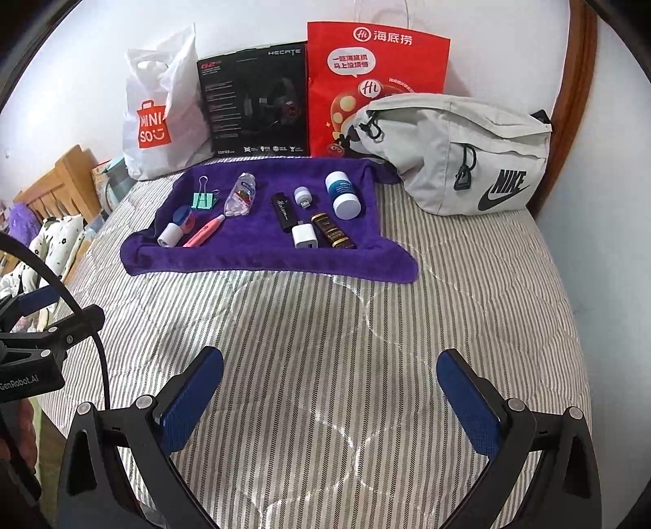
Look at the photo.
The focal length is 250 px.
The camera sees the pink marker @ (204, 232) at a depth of thirty-one centimetres.
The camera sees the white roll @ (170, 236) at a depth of thirty centimetres.
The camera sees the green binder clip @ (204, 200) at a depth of thirty-five centimetres.
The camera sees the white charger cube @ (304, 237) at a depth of twenty-eight centimetres.
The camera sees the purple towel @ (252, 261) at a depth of twenty-eight centimetres.
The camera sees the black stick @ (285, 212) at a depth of thirty-three centimetres.
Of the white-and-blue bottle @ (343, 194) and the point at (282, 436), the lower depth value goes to the point at (282, 436).
